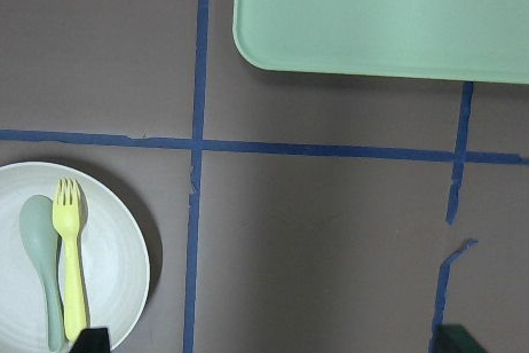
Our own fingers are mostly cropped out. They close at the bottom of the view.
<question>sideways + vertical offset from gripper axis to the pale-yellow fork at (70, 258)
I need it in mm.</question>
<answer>The sideways and vertical offset from the gripper's axis to the pale-yellow fork at (70, 258) is 166 mm to the left and 73 mm down.</answer>
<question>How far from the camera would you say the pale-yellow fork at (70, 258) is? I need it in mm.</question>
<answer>The depth of the pale-yellow fork at (70, 258) is 491 mm.</answer>
